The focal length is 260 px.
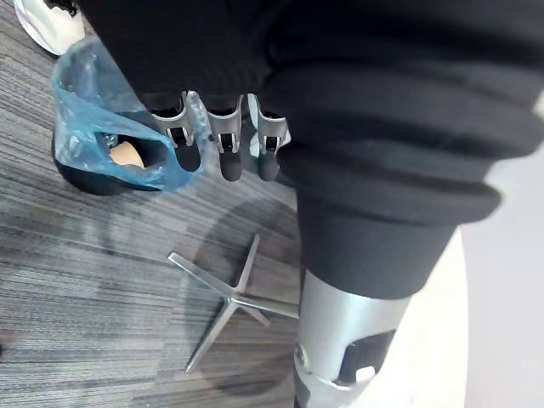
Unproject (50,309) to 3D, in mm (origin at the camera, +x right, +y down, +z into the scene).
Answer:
(-450, 193, 510)

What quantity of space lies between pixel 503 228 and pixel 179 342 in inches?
39.96

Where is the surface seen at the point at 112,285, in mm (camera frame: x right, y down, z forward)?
(-377, 167, 591)

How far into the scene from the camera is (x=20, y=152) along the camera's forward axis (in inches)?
18.88

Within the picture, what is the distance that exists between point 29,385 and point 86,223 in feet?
1.053

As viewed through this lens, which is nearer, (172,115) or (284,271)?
(172,115)

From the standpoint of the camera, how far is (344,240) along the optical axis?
68 mm

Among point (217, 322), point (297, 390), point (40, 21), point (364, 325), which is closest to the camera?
point (364, 325)

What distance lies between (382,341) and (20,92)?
2.295ft

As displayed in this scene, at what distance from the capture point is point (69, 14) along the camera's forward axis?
20.45 inches

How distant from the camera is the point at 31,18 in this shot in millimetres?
478

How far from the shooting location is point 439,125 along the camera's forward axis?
0.050m

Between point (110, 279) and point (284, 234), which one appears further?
point (284, 234)

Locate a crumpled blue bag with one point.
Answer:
(85, 85)

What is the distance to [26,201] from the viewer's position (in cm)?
48.8

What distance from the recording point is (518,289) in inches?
28.12

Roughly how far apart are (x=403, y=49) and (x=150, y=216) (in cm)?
70.0

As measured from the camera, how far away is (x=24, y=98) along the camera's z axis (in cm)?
47.8
